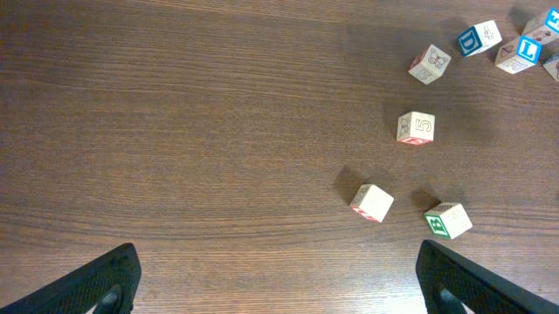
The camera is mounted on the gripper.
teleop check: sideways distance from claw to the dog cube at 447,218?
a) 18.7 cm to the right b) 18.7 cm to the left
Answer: a) 18.7 cm to the right
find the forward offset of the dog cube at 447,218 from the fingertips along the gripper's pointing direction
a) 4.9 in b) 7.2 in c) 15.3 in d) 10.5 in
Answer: b) 7.2 in
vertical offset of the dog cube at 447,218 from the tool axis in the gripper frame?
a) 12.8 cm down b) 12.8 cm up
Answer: a) 12.8 cm down
